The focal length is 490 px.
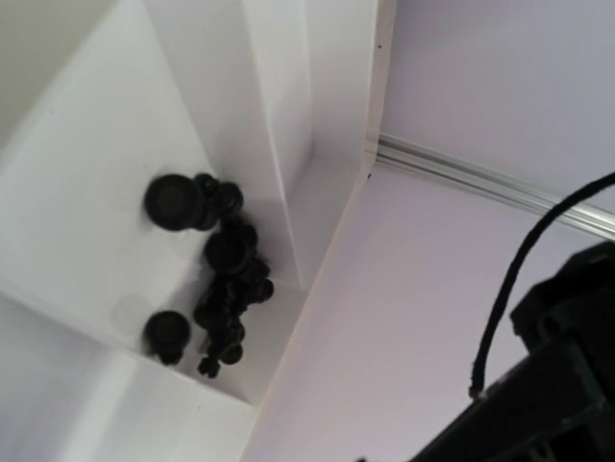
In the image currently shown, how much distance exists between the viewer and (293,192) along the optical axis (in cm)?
33.6

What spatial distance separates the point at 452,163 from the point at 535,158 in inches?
5.20

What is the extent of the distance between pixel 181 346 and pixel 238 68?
4.33 inches

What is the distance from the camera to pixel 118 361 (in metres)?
0.172

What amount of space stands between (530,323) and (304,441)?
0.525 m

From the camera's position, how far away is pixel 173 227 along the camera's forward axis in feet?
0.513

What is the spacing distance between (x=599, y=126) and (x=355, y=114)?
0.440 metres

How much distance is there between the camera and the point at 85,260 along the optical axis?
0.134 m

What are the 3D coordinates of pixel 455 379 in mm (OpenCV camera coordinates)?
(206, 201, 634)

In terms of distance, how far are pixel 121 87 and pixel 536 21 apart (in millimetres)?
502

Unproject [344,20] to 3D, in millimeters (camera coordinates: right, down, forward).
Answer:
(21, -105, 233)

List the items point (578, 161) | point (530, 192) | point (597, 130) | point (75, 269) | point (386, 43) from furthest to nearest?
point (530, 192) > point (578, 161) > point (597, 130) > point (386, 43) > point (75, 269)

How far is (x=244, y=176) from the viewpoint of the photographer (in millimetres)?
195

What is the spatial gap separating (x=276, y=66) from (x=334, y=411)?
51.2 cm

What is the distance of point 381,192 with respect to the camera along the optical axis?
76.4cm

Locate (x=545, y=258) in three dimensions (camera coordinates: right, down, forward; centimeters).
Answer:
(37.0, 4.1, 70.3)

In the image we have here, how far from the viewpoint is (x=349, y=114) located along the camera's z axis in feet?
0.987

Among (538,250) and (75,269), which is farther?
(538,250)

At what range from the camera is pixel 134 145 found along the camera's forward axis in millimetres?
140

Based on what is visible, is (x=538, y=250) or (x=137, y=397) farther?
(x=538, y=250)

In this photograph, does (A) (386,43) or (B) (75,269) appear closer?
(B) (75,269)

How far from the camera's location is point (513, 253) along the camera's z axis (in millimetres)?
709

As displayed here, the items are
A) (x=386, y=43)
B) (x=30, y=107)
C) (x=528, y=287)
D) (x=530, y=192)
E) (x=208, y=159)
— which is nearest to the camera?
(x=30, y=107)
